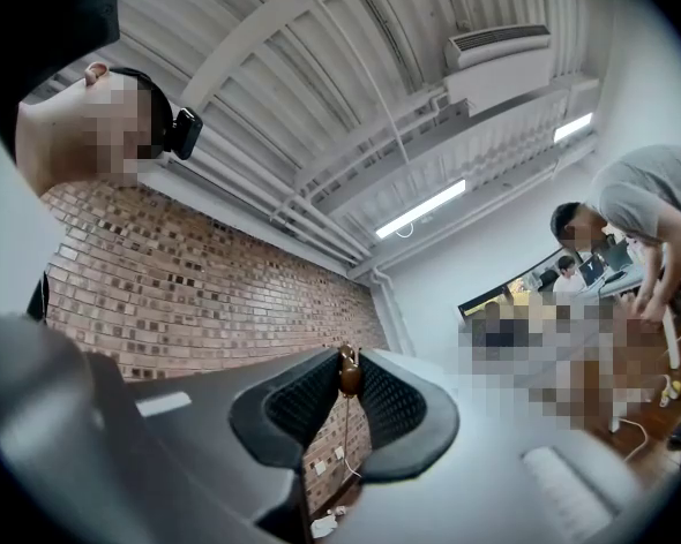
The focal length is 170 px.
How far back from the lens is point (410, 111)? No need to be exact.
It's 3ft away.
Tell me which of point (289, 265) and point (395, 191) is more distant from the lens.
Point (395, 191) lies farther out.
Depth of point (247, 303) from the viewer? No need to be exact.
Point (247, 303) sits about 4ft away.
